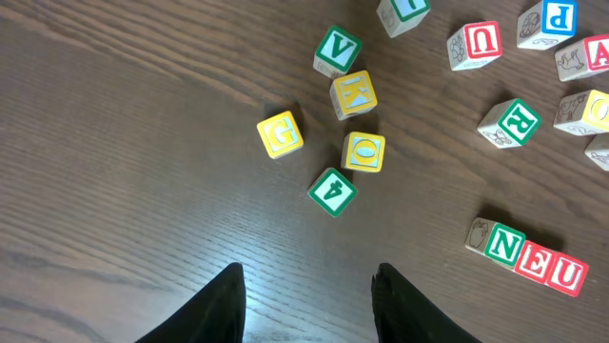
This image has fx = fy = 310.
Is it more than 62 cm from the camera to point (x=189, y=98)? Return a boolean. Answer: false
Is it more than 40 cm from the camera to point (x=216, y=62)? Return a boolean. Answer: false
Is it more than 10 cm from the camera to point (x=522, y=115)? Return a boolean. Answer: true
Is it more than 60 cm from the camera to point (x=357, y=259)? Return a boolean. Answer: false
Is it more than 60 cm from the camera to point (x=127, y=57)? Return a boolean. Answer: false
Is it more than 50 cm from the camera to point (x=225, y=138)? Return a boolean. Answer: false
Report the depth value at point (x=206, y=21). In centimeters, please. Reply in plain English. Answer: The camera depth at point (x=206, y=21) is 27.7 cm.
